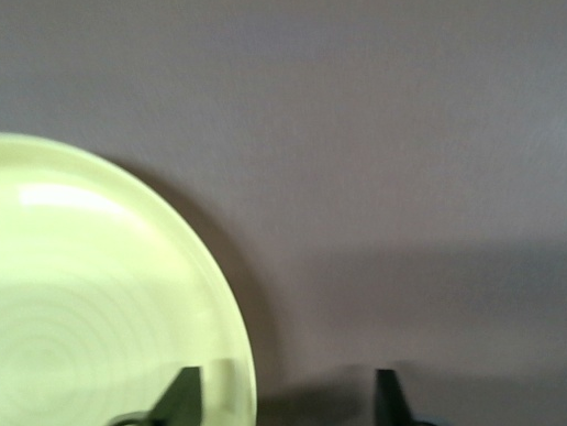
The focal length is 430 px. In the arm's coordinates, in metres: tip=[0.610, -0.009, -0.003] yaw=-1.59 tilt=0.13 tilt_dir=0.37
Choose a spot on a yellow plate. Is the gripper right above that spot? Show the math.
Yellow plate: pixel (96, 294)
Going straight down, the gripper lands at: (292, 389)
Offset right in the picture ≈ -0.074 m
Offset up in the picture ≈ 0.039 m
Picture right, in the arm's axes = (cos(yaw), sin(yaw)) = (cos(-1.59), sin(-1.59)) = (-0.019, -1.000)
Picture up, in the arm's axes = (-sin(yaw), cos(yaw)) = (1.000, -0.019)
Move = offset right × picture right + offset up × picture up = -0.074 × (-0.019, -1.000) + 0.039 × (1.000, -0.019) = (0.040, 0.073) m
New position = tip + move = (0.610, -0.009) + (0.040, 0.073) = (0.650, 0.064) m
Distance to move = √(0.040² + 0.073²) = 0.083 m
Lined up (within 0.02 m)? 0.083 ≥ 0.02, so no
